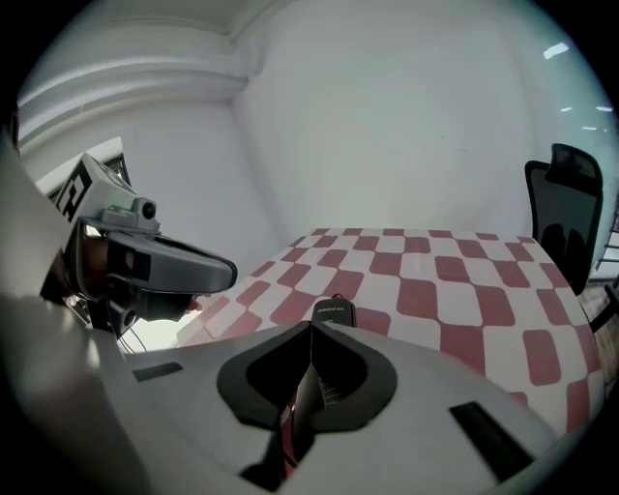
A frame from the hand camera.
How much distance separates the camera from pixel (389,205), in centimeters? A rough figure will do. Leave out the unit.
88
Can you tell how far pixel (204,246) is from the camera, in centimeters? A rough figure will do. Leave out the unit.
103
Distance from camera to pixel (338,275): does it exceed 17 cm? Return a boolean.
True
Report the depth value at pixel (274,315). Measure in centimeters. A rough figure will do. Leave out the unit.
26
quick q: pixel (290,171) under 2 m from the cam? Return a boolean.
True
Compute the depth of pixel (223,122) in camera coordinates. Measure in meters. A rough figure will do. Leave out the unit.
1.01
